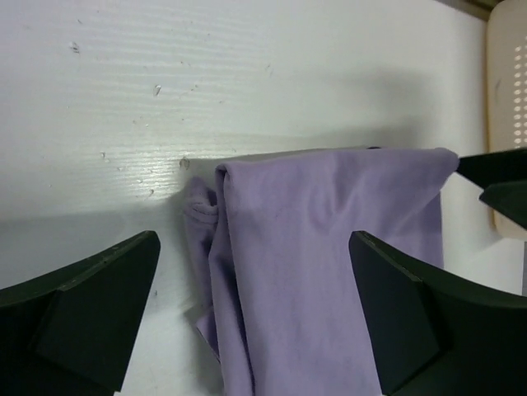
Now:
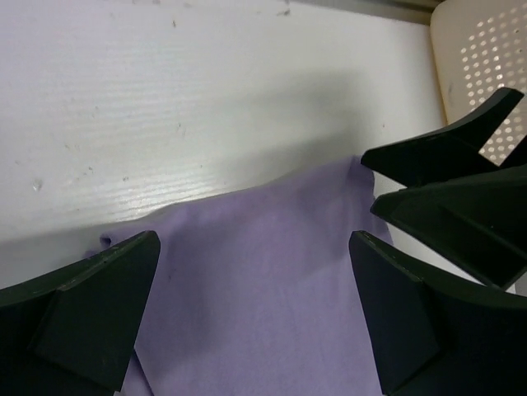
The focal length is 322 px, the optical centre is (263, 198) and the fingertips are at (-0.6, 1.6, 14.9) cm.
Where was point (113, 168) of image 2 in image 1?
[214, 90]
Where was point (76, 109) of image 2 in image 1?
[193, 31]
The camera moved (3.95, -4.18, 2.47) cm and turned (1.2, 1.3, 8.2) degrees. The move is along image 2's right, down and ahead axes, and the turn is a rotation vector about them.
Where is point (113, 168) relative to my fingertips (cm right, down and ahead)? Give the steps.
Match in image 1: (214, 90)
Lens distortion: small
Without the rotation = (214, 90) rotated by (-1.2, -1.3, -8.2) degrees = (192, 106)
Parallax in x = 192 − 113 = 79 px
Pixels from centre = 192 − 263 = -71 px
Depth = (focal length × move right − pixels from centre × move ahead) / parallax = (322 × 3.95 − (-71) × 2.47) / 79 = (1271.9 − (-175.37)) / 79 = 1447.27 / 79 = 18.3 cm
Right of the camera = (x − centre x) × depth / focal length = (113 − 263) × 18.3 / 322 = -8.5 cm
Down from the camera = (y − centre y) × depth / focal length = (168 − 198) × 18.3 / 322 = -1.7 cm
From the fingertips = (right, down, depth) − fingertips = (-8.5, -1.7, 18.3) − (-0.6, 1.6, 14.9) = (-7.9, -3.3, 3.4) cm
Is that point where the fingertips would close? no
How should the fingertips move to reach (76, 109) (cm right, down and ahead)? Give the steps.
Match in image 1: (193, 31)
Lens distortion: small
Without the rotation = (193, 31) rotated by (-1.2, -1.3, -8.2) degrees = (164, 51)
Parallax in x = 164 − 76 = 88 px
Pixels from centre = 164 − 263 = -99 px
Depth = (focal length × move right − pixels from centre × move ahead) / parallax = (322 × 3.95 − (-99) × 2.47) / 88 = (1271.9 − (-244.53)) / 88 = 1516.43 / 88 = 17.2 cm
Right of the camera = (x − centre x) × depth / focal length = (76 − 263) × 17.2 / 322 = -10.0 cm
Down from the camera = (y − centre y) × depth / focal length = (109 − 198) × 17.2 / 322 = -4.8 cm
From the fingertips = (right, down, depth) − fingertips = (-10.0, -4.8, 17.2) − (-0.6, 1.6, 14.9) = (-9.4, -6.4, 2.3) cm
Is that point where the fingertips would close? no
